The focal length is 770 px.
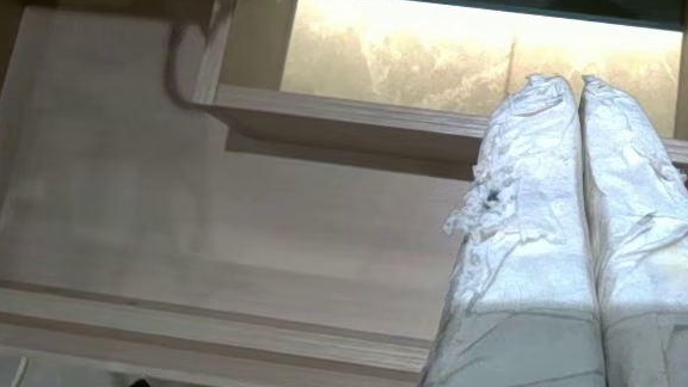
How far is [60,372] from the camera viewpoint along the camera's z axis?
0.98 metres

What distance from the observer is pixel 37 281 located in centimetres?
74.8

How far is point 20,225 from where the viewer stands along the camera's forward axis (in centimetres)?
75.9

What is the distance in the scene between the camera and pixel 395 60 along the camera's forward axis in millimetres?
736

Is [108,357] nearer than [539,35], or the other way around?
[108,357]

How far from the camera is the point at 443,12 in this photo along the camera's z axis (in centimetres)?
73.7

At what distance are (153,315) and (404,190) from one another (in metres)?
0.22

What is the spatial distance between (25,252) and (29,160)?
0.08 metres

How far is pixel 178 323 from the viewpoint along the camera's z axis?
22.80 inches

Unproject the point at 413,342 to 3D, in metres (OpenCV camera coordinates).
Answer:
(0.060, 0.121, 0.644)

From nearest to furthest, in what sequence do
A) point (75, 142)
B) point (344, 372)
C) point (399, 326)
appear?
point (344, 372) < point (399, 326) < point (75, 142)

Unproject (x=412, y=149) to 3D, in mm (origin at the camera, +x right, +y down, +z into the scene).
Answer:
(59, -37, 647)

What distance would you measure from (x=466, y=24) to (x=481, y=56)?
0.04 m

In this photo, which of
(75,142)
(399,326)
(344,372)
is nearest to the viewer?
(344,372)

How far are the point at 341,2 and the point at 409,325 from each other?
31.8 centimetres

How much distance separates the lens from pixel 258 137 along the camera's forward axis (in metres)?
0.72

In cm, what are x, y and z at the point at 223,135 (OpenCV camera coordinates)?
(-10.2, -5.3, 72.8)

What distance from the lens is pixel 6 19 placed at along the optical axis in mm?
770

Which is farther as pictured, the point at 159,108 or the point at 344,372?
the point at 159,108

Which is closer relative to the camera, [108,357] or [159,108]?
[108,357]

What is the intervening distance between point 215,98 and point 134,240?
0.593ft

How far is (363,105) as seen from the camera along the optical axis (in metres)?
0.59

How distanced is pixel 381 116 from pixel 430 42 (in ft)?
0.59
